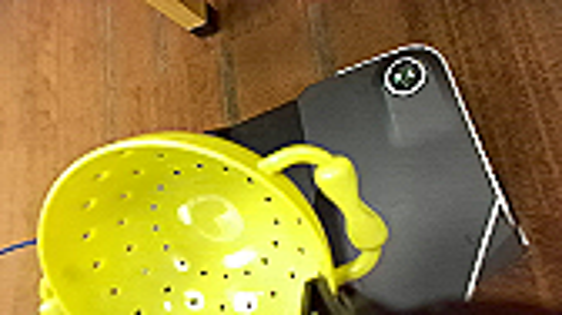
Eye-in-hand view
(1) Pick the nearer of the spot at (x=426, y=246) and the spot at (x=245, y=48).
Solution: The spot at (x=426, y=246)
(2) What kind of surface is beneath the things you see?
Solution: They are on a brown surface that looks like wood or tile.
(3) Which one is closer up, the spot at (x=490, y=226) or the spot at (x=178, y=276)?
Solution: The spot at (x=178, y=276)
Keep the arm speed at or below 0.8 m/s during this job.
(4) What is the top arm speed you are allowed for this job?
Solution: 0.8 m/s
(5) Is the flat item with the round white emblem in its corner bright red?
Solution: No, the flat item with the round emblem is dark grey or black.
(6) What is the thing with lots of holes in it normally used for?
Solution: Draining or rinsing food
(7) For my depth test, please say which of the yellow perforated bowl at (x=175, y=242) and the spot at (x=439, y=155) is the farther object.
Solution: The spot at (x=439, y=155)
